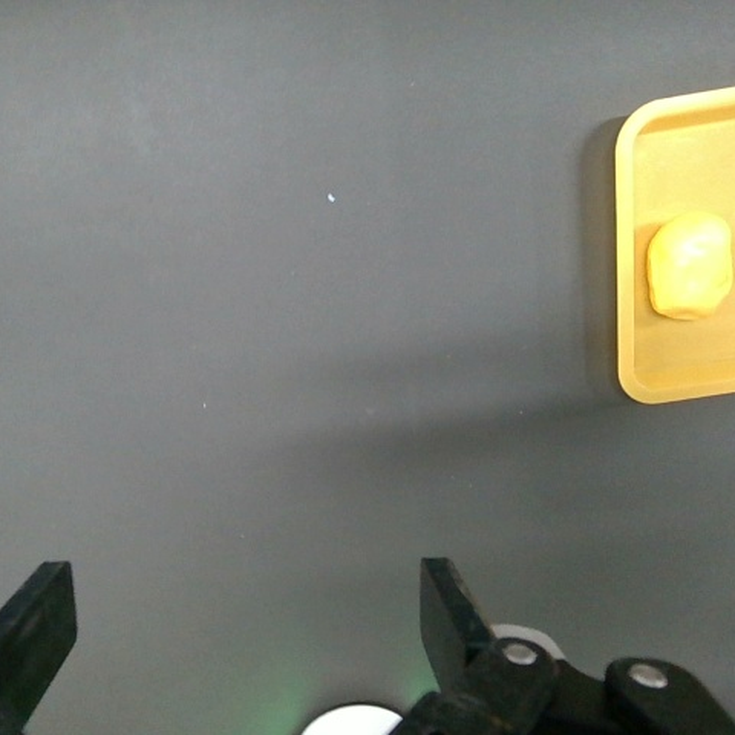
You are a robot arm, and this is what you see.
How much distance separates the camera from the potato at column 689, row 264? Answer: Roughly 50.1 cm from the viewpoint.
